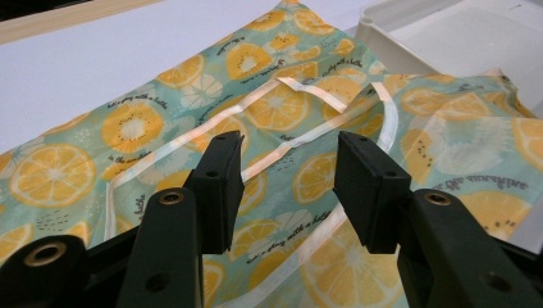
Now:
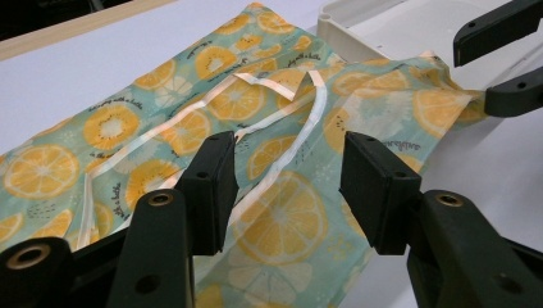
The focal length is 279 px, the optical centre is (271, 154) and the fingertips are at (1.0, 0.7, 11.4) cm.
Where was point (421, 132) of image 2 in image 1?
[528, 168]
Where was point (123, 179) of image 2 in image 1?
[148, 190]
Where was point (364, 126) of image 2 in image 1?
[449, 154]
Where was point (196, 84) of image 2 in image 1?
[227, 84]
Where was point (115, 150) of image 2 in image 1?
[138, 155]
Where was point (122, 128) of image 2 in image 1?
[144, 130]
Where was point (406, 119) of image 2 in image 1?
[506, 151]
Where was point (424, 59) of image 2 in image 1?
[490, 79]
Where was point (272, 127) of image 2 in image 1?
[318, 141]
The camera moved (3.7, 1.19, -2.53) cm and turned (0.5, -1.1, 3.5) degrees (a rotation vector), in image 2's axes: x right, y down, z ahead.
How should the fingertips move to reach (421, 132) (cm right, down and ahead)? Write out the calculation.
Match in image 1: (528, 168)
Lens distortion: small
With the camera's turn undone = (528, 168) rotated by (-0.5, 1.1, -3.5) degrees = (539, 155)
Parallax in x = 539 - 421 = 118 px
Pixels from centre = 539 - 271 = 268 px
Depth = (focal length * move right - pixels from centre * move ahead) / parallax = (279 * 3.7 - 268 * (-2.53)) / 118 = (1032.3 - (-678.04)) / 118 = 1710.34 / 118 = 14.5 cm
Right of the camera = (x - centre x) * depth / focal length = (421 - 271) * 14.5 / 279 = 7.8 cm
Down from the camera = (y - centre y) * depth / focal length = (132 - 154) * 14.5 / 279 = -1.1 cm
Offset = (right, down, depth) - fingertips = (7.8, -1.1, 14.5) - (1.0, 0.7, 11.4) = (6.8, -1.8, 3.1) cm
If I closed now, would that point be between the fingertips? no
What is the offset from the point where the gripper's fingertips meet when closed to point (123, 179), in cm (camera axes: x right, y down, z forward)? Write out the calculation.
Match in image 1: (148, 190)
Lens distortion: small
With the camera's turn undone = (148, 190) rotated by (-0.5, 1.1, -3.5) degrees = (157, 199)
Parallax in x = 157 - 123 = 34 px
Pixels from centre = 157 - 271 = -114 px
Depth = (focal length * move right - pixels from centre * move ahead) / parallax = (279 * 3.7 - (-114) * (-2.53)) / 34 = (1032.3 - 288.42) / 34 = 743.88 / 34 = 21.9 cm
Right of the camera = (x - centre x) * depth / focal length = (123 - 271) * 21.9 / 279 = -11.6 cm
Down from the camera = (y - centre y) * depth / focal length = (179 - 154) * 21.9 / 279 = 2.0 cm
Offset = (right, down, depth) - fingertips = (-11.6, 2.0, 21.9) - (1.0, 0.7, 11.4) = (-12.6, 1.3, 10.5) cm
If I closed now, would that point be between the fingertips? no
